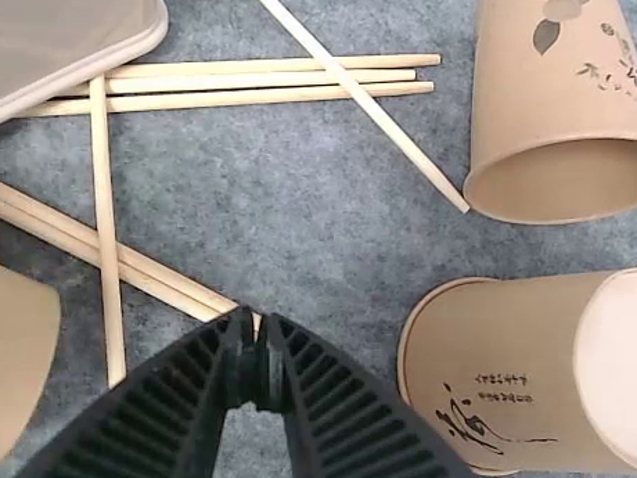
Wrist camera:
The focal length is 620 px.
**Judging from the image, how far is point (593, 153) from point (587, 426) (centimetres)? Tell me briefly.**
roughly 13.5 cm

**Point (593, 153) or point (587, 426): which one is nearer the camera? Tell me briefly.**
Point (587, 426), I think.

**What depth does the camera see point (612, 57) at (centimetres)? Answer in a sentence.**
The camera is 21.6 cm from point (612, 57).

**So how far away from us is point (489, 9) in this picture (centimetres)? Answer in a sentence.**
I'd estimate 25.1 cm.

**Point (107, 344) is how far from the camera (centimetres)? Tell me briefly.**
20.8 cm or so.

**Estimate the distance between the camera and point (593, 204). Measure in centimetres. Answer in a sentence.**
I'd say 25.7 cm.

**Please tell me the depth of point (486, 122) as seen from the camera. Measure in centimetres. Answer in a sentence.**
Its depth is about 22.9 cm.

